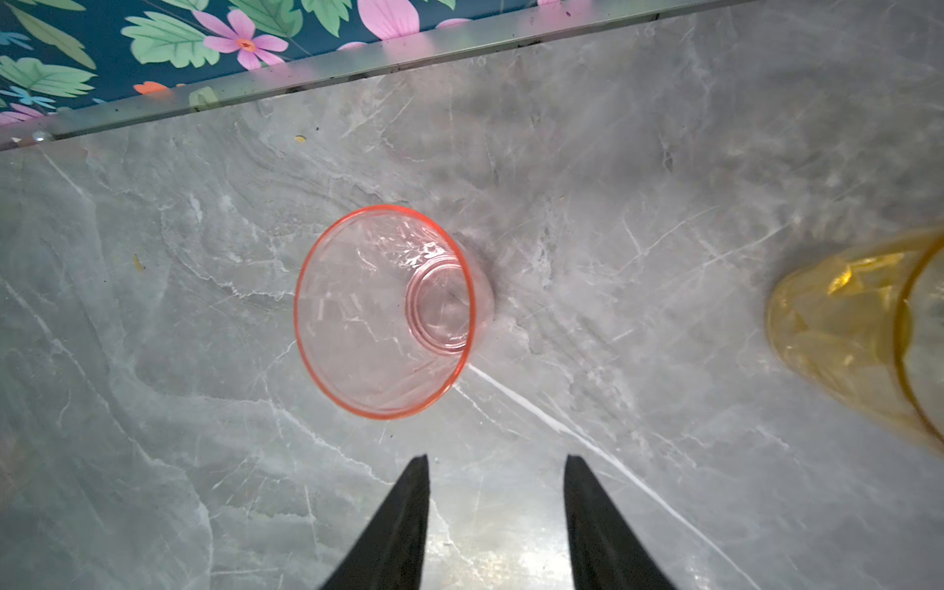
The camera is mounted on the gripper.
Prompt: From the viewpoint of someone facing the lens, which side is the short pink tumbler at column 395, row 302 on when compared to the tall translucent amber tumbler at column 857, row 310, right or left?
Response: right

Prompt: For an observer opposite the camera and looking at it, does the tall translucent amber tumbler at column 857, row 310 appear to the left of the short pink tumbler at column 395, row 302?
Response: yes

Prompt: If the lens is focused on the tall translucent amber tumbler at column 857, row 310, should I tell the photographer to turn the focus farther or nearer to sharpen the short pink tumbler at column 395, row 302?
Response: farther

